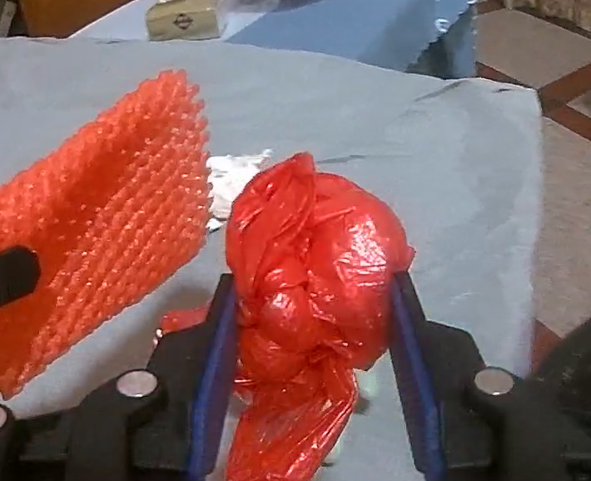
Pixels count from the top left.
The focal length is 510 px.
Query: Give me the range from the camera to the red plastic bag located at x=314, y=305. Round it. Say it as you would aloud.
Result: Twelve centimetres
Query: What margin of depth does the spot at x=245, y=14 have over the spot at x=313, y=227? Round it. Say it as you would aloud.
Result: Sixty-eight centimetres
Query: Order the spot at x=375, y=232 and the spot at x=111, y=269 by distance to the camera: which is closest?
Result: The spot at x=375, y=232
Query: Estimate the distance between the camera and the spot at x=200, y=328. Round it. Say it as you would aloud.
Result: Ten centimetres
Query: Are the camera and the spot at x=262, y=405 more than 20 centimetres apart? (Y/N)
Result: N
